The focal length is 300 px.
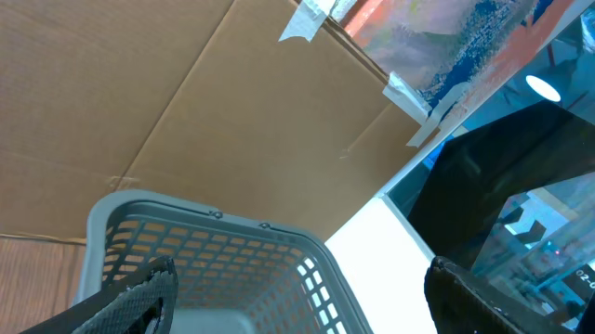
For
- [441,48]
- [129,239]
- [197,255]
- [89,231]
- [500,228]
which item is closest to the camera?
[89,231]

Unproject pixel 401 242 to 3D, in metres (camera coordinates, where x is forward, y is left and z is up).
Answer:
(0.786, -0.265, -0.197)

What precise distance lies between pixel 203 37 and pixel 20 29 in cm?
19.8

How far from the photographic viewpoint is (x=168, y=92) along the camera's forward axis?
44.4cm

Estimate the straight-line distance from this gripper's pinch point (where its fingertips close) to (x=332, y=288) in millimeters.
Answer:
506

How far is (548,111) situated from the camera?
2.209ft

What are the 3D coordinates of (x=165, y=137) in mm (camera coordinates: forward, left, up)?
(490, 218, 48)

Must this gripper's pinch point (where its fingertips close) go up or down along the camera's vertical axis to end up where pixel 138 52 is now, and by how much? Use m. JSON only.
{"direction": "up", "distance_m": 0.186}

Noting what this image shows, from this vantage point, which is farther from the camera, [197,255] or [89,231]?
[197,255]

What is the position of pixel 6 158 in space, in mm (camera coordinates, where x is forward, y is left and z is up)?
(417, 410, 13)

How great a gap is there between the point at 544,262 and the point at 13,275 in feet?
3.07

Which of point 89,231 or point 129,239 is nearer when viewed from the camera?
point 89,231

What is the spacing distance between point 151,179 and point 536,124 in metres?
0.83

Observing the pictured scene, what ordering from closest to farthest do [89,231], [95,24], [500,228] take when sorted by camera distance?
[89,231], [95,24], [500,228]

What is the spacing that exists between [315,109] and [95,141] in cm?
36.4

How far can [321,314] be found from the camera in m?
0.56

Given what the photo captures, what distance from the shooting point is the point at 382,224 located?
0.84 metres

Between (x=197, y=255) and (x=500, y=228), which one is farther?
(x=500, y=228)

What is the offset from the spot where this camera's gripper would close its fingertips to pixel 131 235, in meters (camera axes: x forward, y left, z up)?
(0.314, 0.228, -0.059)

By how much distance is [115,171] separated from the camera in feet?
1.62

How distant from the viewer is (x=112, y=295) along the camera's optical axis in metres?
0.07

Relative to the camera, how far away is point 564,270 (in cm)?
57.8

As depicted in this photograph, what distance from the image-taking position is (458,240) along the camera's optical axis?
2.340 ft

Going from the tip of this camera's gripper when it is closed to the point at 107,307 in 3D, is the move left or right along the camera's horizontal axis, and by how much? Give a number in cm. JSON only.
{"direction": "left", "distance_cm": 4.1}

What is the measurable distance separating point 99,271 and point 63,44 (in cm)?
27.4

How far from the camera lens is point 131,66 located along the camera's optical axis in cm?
40.3

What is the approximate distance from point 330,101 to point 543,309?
1.898 ft
